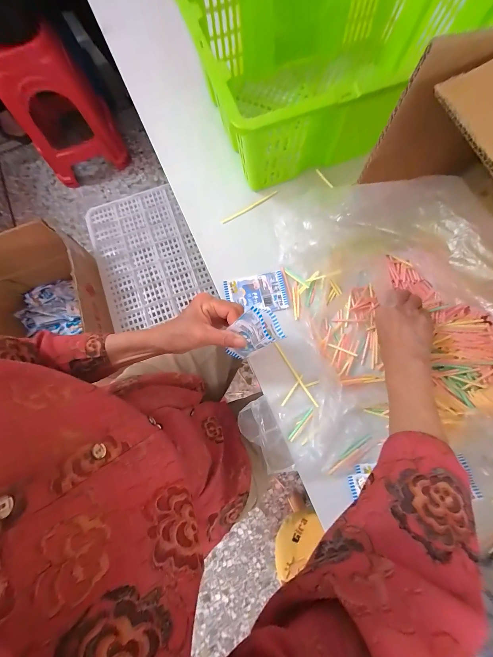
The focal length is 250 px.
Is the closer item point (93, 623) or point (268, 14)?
point (93, 623)

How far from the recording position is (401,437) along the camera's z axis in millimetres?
263

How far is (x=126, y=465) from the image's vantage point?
251mm

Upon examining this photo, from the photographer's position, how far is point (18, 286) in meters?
0.941

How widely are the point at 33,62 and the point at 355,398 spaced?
1.363 meters

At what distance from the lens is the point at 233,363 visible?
60.1 centimetres

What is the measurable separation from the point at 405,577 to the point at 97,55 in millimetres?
2227

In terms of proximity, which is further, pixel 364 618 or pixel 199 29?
pixel 199 29

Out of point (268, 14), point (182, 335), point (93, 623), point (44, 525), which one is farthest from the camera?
point (268, 14)

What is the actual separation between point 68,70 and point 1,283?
30.57 inches

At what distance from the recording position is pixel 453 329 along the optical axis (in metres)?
0.396

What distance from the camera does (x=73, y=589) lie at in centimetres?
16.3

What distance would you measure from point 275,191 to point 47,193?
53.23 inches

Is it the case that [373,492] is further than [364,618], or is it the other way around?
[373,492]

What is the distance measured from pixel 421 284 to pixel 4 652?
1.812ft

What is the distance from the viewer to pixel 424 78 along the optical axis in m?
0.233

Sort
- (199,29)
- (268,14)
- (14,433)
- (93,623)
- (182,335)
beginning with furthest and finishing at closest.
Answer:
1. (268,14)
2. (199,29)
3. (182,335)
4. (14,433)
5. (93,623)

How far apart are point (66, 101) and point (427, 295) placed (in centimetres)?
137.3

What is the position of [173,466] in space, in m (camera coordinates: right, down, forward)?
(-0.080, 0.152, 0.275)

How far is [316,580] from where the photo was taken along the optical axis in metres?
0.175

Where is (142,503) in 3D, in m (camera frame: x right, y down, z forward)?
(-0.093, 0.157, 0.225)

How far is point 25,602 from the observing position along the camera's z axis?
14.1cm

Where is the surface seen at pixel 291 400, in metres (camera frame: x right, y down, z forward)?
(0.072, 0.115, 0.399)
